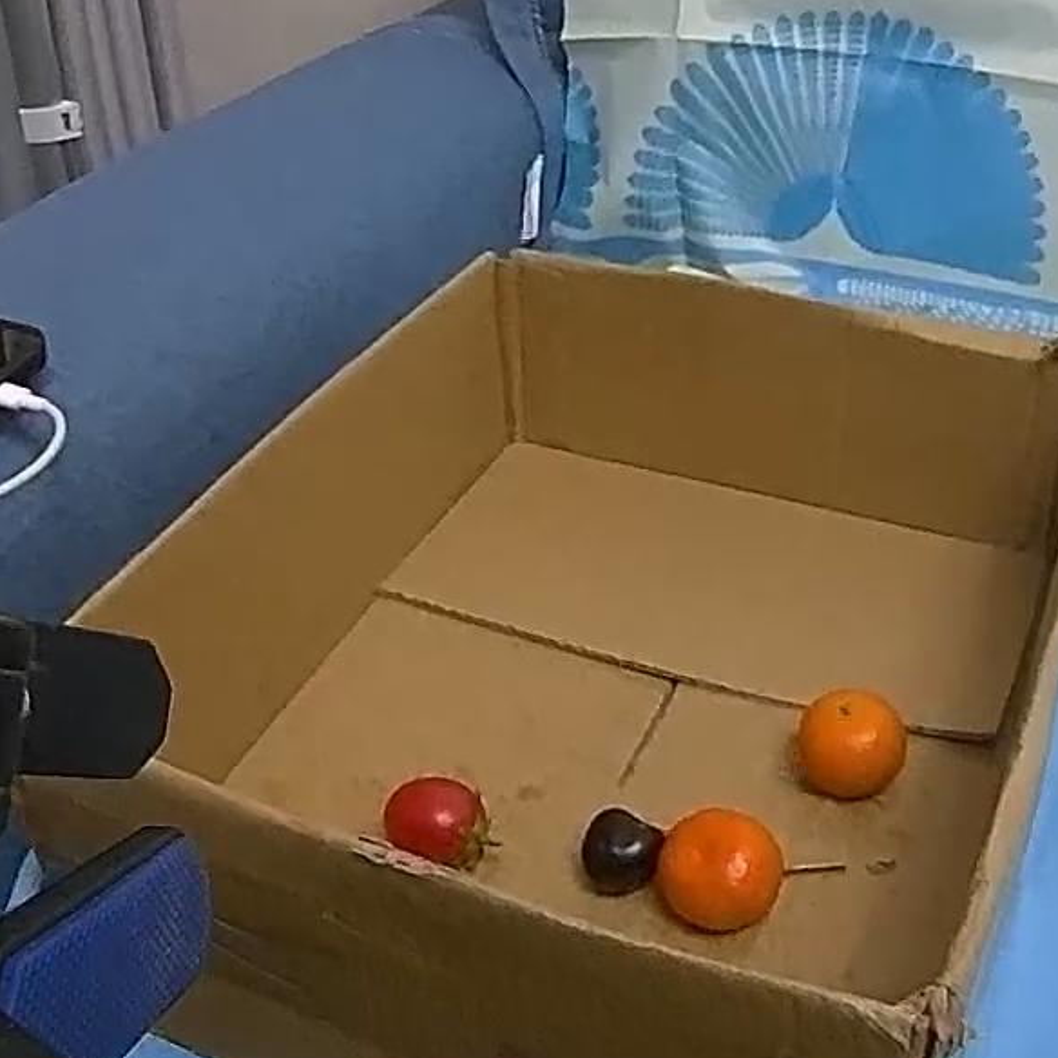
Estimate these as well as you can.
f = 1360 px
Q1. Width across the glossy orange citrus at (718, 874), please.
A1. 38 mm

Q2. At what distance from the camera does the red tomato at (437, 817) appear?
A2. 428 mm

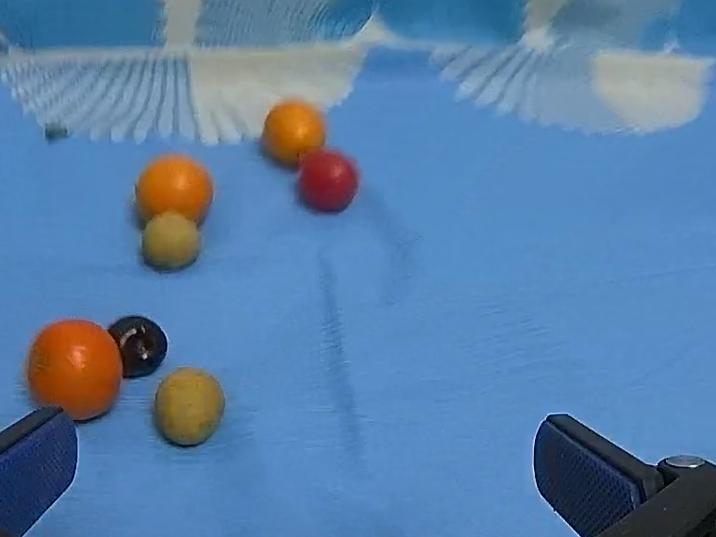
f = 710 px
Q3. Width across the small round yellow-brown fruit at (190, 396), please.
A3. 25 mm

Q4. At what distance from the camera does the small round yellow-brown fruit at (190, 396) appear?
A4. 244 mm

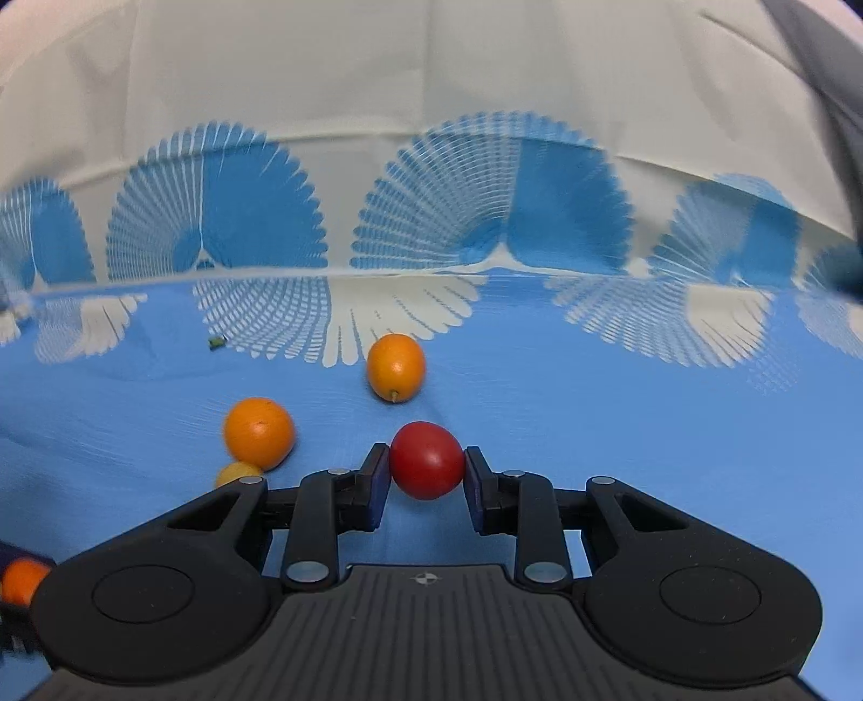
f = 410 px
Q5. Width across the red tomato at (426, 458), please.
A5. 27 mm

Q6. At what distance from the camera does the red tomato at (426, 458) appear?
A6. 128 mm

